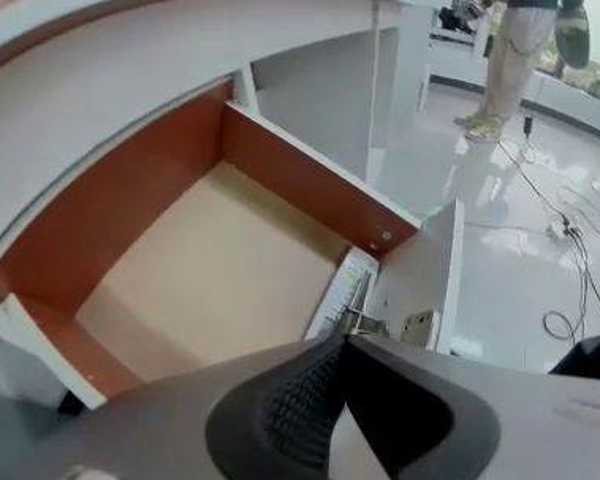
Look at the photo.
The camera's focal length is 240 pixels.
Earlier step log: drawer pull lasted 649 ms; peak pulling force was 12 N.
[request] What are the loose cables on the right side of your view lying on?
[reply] The shiny floor
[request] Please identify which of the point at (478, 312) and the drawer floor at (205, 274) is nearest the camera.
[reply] The drawer floor at (205, 274).
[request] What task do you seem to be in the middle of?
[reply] Placing or picking up an item in a drawer
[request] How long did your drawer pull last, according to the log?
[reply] 649 ms
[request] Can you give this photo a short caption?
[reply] Gripper at an open, mostly empty drawer
